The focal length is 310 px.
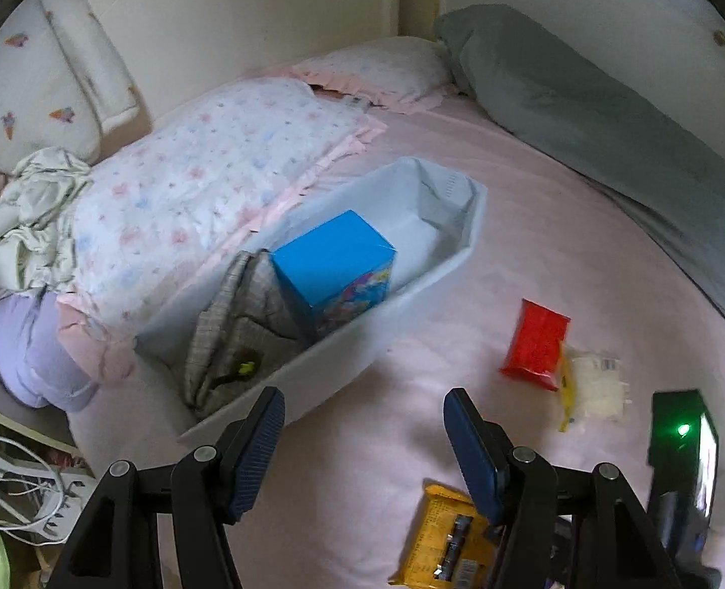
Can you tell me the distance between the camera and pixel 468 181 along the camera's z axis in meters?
0.30

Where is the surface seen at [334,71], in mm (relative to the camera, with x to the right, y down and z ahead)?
(-70, -573, 643)

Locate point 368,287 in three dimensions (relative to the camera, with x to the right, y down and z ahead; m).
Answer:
(0.005, -0.005, 0.249)

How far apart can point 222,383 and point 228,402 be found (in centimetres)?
1.3

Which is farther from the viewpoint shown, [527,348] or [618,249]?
[618,249]

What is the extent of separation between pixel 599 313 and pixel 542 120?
451 mm

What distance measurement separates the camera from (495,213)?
0.41 metres

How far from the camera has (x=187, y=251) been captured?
32.4 cm

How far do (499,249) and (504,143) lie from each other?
352 millimetres

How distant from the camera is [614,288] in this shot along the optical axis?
0.33m

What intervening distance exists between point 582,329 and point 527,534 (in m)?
0.34

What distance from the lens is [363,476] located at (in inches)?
8.76

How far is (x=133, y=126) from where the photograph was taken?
0.43 m

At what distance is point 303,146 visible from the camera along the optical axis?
445 millimetres

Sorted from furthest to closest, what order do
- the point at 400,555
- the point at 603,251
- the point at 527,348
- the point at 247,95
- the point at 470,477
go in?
the point at 247,95
the point at 603,251
the point at 527,348
the point at 400,555
the point at 470,477

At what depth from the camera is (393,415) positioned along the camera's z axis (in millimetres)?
254

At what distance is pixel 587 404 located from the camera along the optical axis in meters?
0.25

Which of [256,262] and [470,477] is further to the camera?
[256,262]

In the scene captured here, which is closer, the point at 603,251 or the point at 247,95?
the point at 603,251

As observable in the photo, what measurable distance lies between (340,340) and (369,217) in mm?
193

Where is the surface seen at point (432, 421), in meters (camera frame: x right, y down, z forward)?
(0.061, 0.110, 0.249)

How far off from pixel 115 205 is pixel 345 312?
14.26 inches

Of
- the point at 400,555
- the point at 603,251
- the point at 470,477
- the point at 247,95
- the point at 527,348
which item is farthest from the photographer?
the point at 247,95
